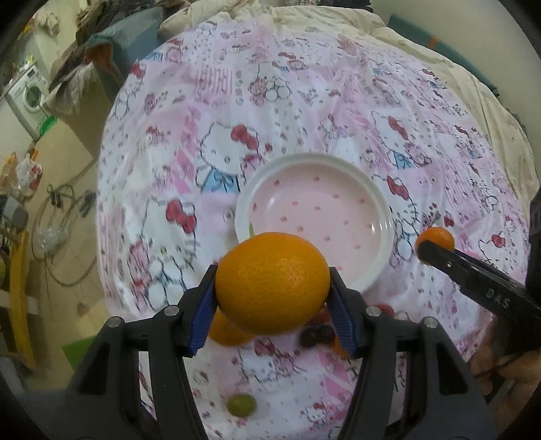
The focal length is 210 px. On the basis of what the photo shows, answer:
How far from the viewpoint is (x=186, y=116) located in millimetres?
299

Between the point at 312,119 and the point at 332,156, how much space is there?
106 mm

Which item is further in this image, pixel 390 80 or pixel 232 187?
pixel 390 80

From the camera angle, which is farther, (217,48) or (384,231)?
(217,48)

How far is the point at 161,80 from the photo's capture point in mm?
311

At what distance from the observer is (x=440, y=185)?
28.8cm

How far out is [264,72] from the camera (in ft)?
1.172

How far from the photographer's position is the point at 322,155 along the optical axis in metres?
0.280

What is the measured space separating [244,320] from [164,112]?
1.194 feet

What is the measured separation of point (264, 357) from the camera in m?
0.188

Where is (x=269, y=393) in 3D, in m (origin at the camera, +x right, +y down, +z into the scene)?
(-0.002, 0.191, 0.166)

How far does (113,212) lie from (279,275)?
307 mm

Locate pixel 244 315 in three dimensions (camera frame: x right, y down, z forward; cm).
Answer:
(-1.1, 4.2, 8.3)

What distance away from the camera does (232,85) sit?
35.7cm

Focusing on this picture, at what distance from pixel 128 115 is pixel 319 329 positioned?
0.454 meters

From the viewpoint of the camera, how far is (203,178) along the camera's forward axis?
0.263 m

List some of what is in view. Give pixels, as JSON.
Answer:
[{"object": "small green fruit", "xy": [241, 404]}]

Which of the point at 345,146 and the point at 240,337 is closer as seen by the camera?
the point at 240,337
